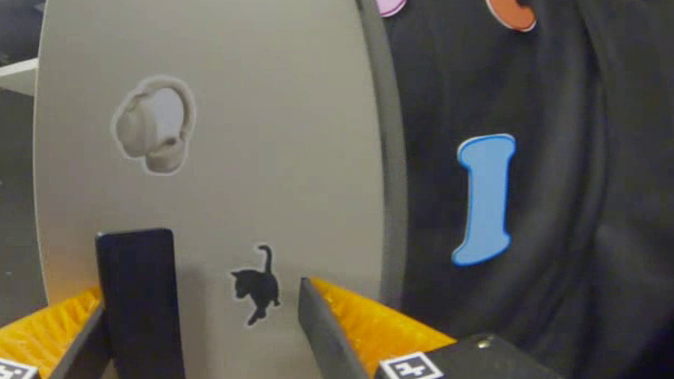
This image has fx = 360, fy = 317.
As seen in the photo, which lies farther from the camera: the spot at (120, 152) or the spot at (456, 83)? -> The spot at (456, 83).
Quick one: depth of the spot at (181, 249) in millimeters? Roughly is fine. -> 147 mm.
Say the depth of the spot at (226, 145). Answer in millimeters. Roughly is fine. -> 163 mm.
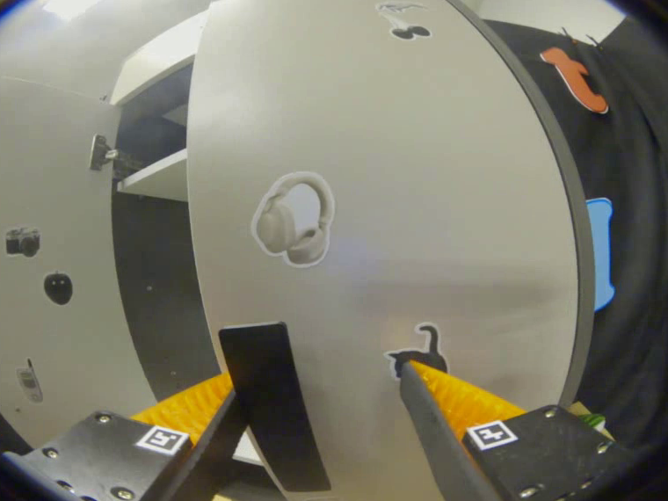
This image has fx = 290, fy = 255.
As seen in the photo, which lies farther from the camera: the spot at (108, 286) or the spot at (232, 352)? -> The spot at (108, 286).
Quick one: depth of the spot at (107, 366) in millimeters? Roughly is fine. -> 237 mm.
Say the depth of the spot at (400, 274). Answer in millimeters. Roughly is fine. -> 154 mm.
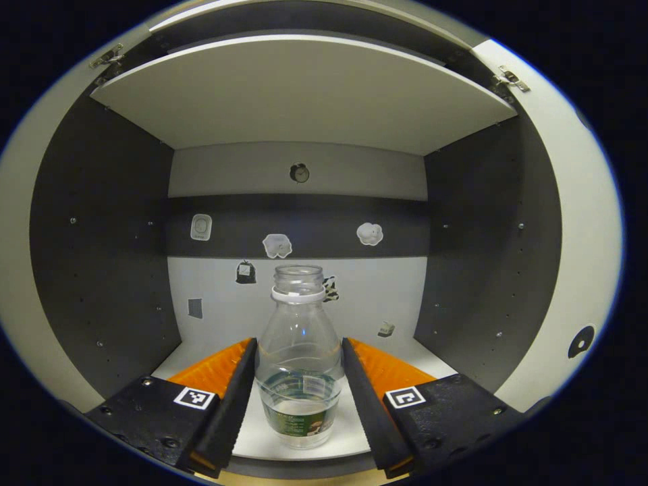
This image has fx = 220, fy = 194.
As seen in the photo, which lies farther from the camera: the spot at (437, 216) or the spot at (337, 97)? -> The spot at (437, 216).
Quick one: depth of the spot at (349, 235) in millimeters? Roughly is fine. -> 350 mm.
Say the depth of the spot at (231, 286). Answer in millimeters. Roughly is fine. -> 325 mm.
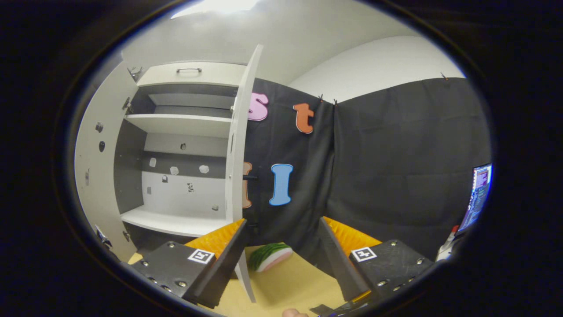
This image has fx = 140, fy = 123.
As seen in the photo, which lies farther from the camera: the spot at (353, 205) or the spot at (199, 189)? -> The spot at (353, 205).
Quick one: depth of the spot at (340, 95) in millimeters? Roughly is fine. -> 1272 mm.
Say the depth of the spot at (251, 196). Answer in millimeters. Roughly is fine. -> 783 mm.
